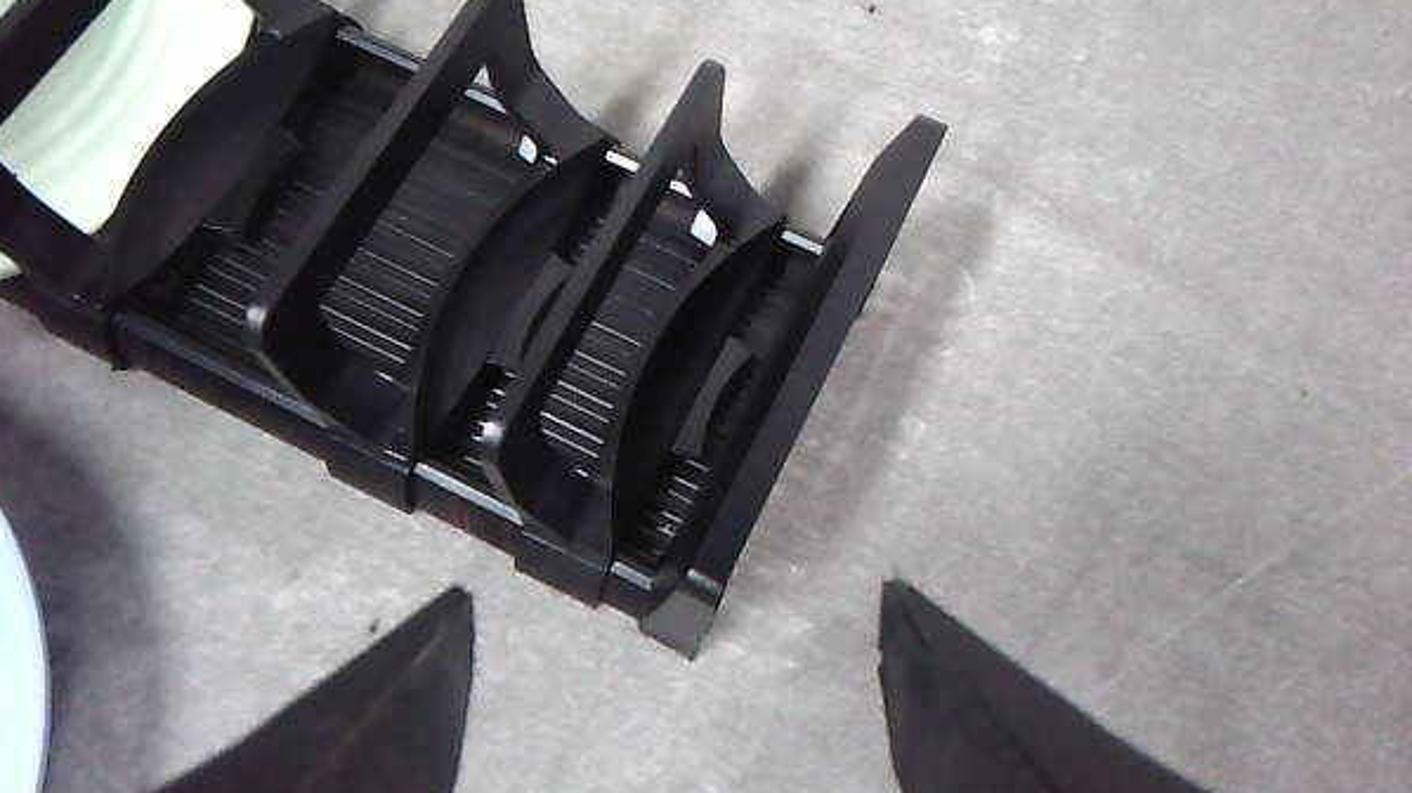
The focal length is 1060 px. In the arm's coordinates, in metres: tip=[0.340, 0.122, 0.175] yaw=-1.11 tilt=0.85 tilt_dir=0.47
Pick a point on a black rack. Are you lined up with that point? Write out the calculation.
Black rack: at (553, 343)
Going straight down, the gripper lands at: (680, 773)
Gap right in the picture ~ -0.026 m
Gap up in the picture ~ 0.070 m
Picture right, in the arm's axes = (cos(yaw), sin(yaw)) = (cos(-1.11), sin(-1.11)) = (0.445, -0.896)
Picture up, in the arm's axes = (-sin(yaw), cos(yaw)) = (0.896, 0.445)
Move = gap right * picture right + gap up * picture up = -0.026 * (0.445, -0.896) + 0.070 * (0.896, 0.445) = (0.051, 0.054) m
Goal = tip + move = (0.340, 0.122) + (0.051, 0.054) = (0.391, 0.176) m
Distance to move = sqrt(0.051**2 + 0.054**2) = 0.074 m
Lined up (within 0.02 m)? 0.074 >= 0.02, so no
